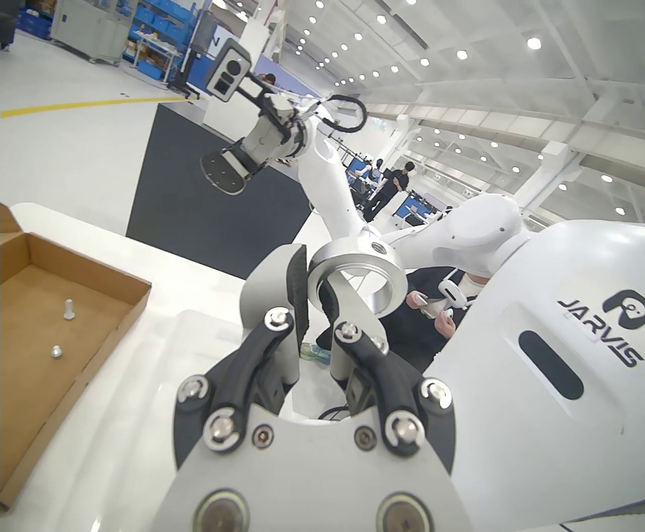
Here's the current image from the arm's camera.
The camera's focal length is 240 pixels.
how far away is the spot at pixel 380,341 from the camera in this shot
Roughly 0.09 meters
Along the viewing direction, how far away is the spot at pixel 345,179?
Roughly 0.50 meters
how far away is the spot at pixel 345,179 from the spot at pixel 380,341
Roughly 0.47 meters
Depth reading at the spot at pixel 476,165?
Roughly 6.23 meters
Which is nearer to us in this shot, the spot at pixel 318,51 or the spot at pixel 272,312?
The spot at pixel 272,312
